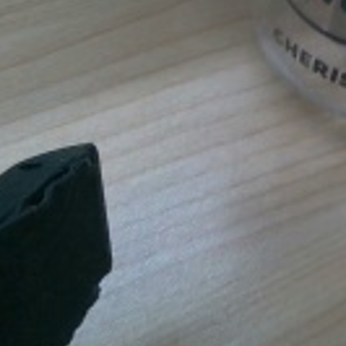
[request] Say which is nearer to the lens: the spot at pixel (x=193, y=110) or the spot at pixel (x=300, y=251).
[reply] The spot at pixel (x=300, y=251)
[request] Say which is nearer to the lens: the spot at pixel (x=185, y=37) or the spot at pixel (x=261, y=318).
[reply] The spot at pixel (x=261, y=318)
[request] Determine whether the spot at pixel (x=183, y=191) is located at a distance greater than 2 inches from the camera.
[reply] Yes
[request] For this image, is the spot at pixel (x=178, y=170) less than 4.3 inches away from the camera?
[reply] No
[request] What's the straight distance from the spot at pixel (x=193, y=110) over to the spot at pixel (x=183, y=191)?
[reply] 1 inch
